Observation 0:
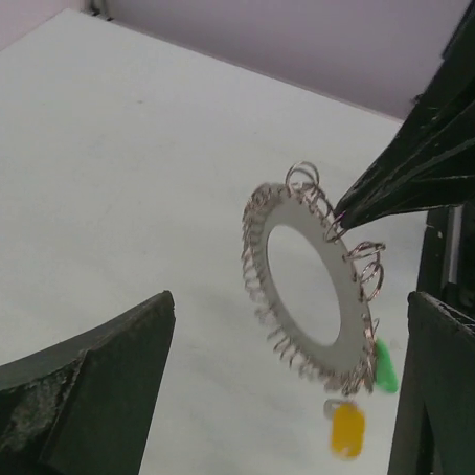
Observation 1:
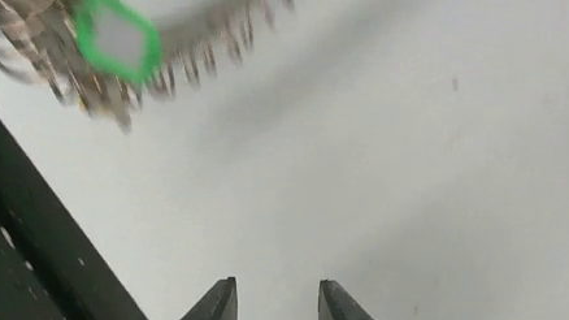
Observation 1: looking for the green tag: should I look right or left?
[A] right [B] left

B

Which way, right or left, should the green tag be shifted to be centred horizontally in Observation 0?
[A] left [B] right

A

